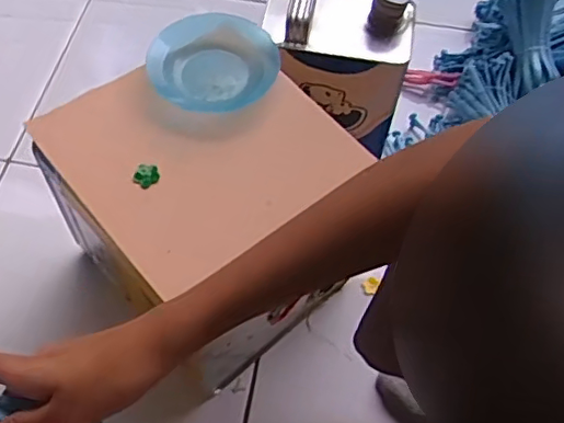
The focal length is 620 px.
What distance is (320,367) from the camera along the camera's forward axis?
698 millimetres

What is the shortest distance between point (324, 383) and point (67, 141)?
375 millimetres

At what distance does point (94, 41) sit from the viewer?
112.9 cm

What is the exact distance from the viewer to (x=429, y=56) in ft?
3.385

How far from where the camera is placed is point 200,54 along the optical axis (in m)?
0.624

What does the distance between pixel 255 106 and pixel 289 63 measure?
0.109 meters

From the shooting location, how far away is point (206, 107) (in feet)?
1.912

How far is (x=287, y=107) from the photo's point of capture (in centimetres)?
59.2

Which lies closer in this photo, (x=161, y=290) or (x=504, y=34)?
(x=161, y=290)

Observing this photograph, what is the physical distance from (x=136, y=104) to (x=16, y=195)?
379 mm

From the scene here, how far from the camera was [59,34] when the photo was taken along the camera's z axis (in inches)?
43.82

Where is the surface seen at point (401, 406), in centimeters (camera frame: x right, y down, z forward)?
(12.9, 21.0, 67.9)

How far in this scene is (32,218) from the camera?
0.877 m

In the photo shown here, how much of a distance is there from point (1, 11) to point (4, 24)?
0.088 ft

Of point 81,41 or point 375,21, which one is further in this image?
point 81,41

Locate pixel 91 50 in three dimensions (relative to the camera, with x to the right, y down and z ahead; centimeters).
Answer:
(-35.4, -29.8, 114.6)

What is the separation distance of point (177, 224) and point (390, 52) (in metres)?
0.325

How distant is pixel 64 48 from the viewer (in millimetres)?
1139

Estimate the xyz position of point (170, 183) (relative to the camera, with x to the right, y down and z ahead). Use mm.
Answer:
(-101, -25, 557)

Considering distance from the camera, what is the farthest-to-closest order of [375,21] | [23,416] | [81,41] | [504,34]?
[81,41] → [504,34] → [375,21] → [23,416]

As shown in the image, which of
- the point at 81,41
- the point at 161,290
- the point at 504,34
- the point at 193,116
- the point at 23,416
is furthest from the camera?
the point at 81,41
